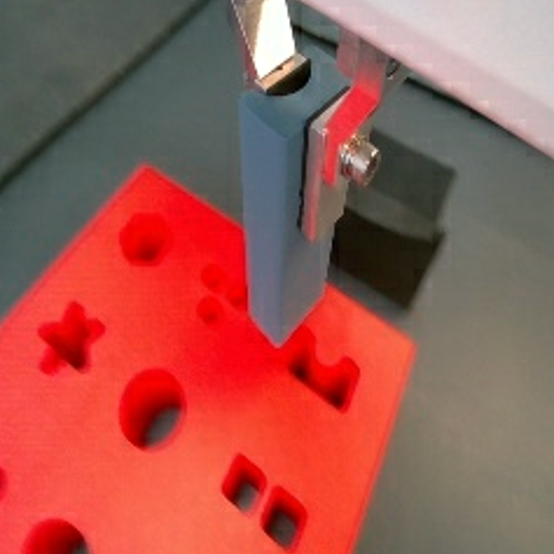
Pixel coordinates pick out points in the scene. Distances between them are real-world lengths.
The point at (x=349, y=319) and the point at (x=146, y=73) are 337 mm apart.
From the lens, the point at (x=335, y=421) is about 212 mm away.
Measured point to point, the point at (x=281, y=389) and the point at (x=335, y=421) are 34 mm apart.
